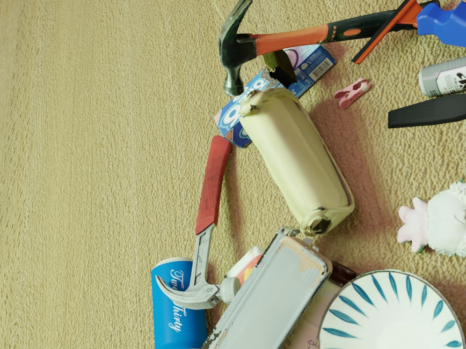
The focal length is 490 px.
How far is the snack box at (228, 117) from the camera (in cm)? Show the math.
Opposite edges: (223, 136), (323, 46)
Physical size across the view ≈ 22.9 cm
Apparent size = √((323 − 223)² + (136 − 46)²) = 135 px
Distance = focal length × physical size / apparent size = 490 × 22.9 / 135 = 83.1 cm
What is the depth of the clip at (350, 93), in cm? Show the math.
Opposite edges: (338, 104), (370, 85)
Physical size across the view ≈ 5.9 cm
Apparent size = √((370 − 338)² + (104 − 85)²) = 37 px
Distance = focal length × physical size / apparent size = 490 × 5.9 / 37 = 78.1 cm
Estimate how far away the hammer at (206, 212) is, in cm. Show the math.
Opposite edges: (230, 143), (168, 297)
Physical size across the view ≈ 26.8 cm
Apparent size = √((230 − 168)² + (297 − 143)²) = 166 px
Distance = focal length × physical size / apparent size = 490 × 26.8 / 166 = 79.1 cm
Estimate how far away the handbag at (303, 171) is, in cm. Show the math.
Opposite edges: (253, 90), (332, 229)
Physical size across the view ≈ 22.6 cm
Apparent size = √((332 − 253)² + (229 − 90)²) = 160 px
Distance = focal length × physical size / apparent size = 490 × 22.6 / 160 = 69.2 cm
